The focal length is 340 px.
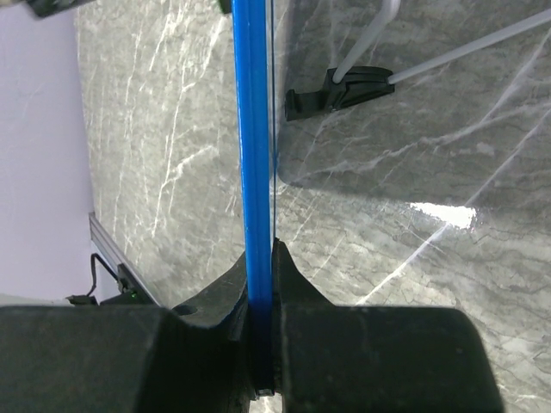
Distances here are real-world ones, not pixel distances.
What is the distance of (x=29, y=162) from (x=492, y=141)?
78.5cm

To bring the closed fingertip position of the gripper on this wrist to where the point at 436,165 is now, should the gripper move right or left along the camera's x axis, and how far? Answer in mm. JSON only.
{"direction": "right", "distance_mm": 93}

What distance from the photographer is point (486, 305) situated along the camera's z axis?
0.187 meters

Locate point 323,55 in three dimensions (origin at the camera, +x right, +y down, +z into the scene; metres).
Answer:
(0.028, -0.102, 0.230)

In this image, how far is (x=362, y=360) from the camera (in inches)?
1.22

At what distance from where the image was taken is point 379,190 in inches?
8.71

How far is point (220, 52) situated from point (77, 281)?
78.2cm

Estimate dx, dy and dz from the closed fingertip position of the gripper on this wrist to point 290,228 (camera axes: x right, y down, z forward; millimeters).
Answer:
(12, 2, 142)

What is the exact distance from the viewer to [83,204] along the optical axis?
0.772 meters

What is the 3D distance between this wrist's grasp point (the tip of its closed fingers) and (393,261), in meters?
0.111

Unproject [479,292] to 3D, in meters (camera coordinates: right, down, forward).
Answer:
(0.111, 0.049, 0.188)

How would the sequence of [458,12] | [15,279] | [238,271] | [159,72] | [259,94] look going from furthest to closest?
[15,279], [159,72], [458,12], [238,271], [259,94]

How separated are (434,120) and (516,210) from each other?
0.204ft

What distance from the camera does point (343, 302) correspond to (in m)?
0.265

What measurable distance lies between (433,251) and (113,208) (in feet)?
2.020

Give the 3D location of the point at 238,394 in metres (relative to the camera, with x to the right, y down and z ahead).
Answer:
(-0.010, 0.042, 0.074)

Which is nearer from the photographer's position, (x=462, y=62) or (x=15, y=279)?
(x=462, y=62)

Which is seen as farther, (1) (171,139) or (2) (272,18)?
(1) (171,139)

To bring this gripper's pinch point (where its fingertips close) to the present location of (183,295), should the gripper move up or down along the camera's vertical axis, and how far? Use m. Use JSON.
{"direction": "down", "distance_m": 0.114}

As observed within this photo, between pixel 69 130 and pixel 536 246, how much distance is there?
78.4 centimetres

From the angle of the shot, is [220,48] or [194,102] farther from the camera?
[194,102]

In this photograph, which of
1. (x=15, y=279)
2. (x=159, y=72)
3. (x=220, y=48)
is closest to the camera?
(x=220, y=48)

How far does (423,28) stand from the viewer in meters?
0.181

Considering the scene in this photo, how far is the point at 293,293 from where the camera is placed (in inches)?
3.42

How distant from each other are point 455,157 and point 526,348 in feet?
0.351

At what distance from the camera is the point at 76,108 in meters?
0.675

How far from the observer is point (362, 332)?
33mm
